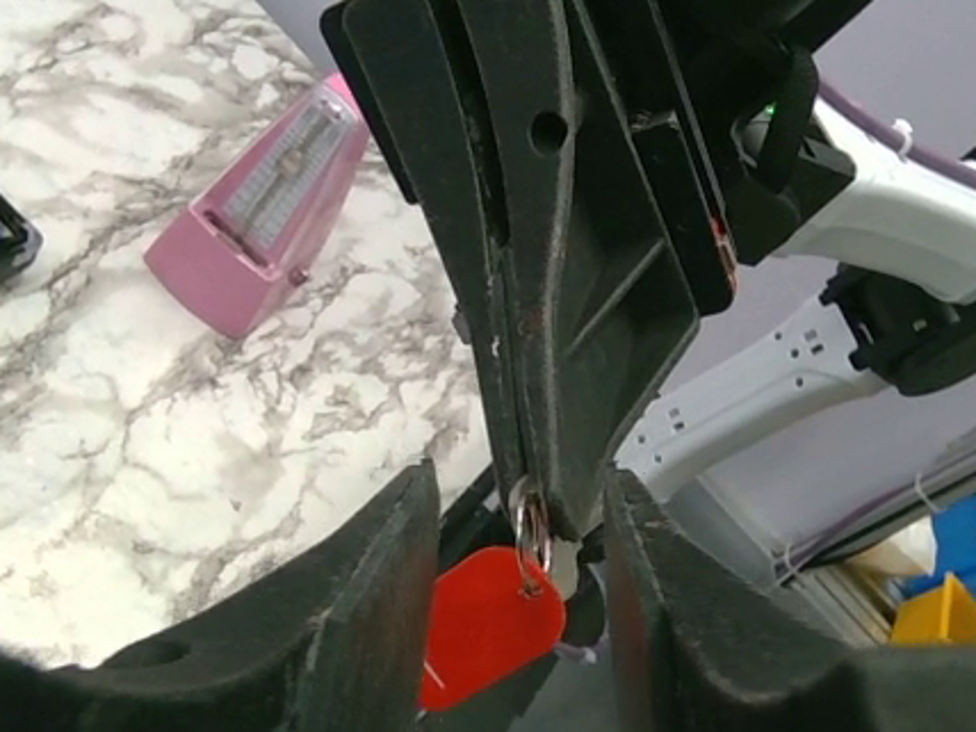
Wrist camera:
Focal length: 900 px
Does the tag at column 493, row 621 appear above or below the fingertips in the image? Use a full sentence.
The tag at column 493, row 621 appears below the fingertips in the image.

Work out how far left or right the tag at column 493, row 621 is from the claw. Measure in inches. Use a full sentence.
The horizontal offset in the image from the tool tip to the tag at column 493, row 621 is 0.2 inches left.

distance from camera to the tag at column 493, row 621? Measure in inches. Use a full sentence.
The picture puts the tag at column 493, row 621 at a depth of 6.4 inches.

